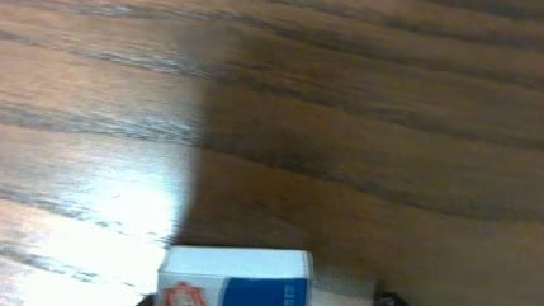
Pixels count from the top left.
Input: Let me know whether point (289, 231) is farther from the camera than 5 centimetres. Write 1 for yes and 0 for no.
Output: 1
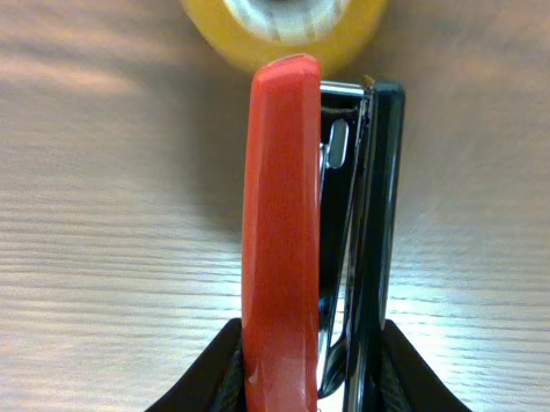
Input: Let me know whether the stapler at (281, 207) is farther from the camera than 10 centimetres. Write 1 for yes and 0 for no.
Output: 0
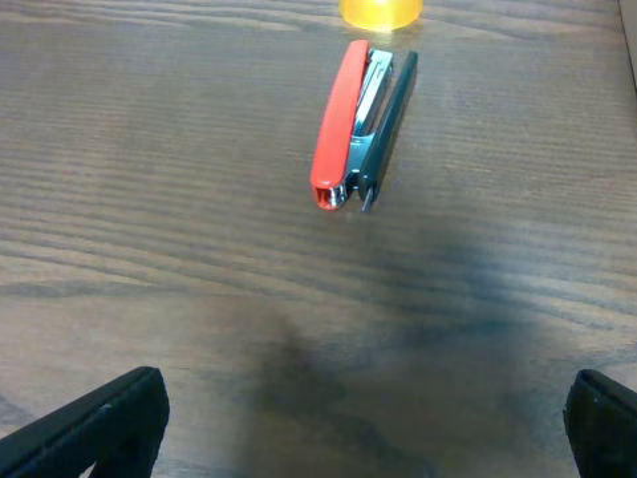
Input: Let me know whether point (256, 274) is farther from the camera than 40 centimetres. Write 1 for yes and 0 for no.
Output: 0
